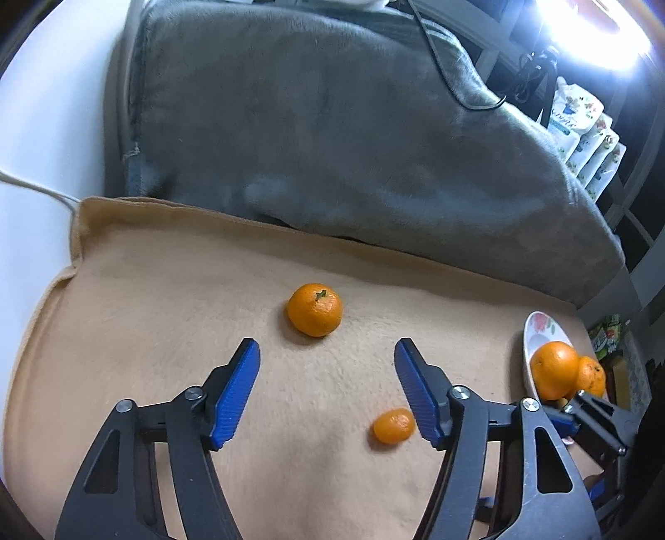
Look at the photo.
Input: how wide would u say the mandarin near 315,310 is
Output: About 3.6 cm
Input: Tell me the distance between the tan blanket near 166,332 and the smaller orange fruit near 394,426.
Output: About 15.4 cm
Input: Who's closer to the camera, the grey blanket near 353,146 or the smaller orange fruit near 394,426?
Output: The smaller orange fruit
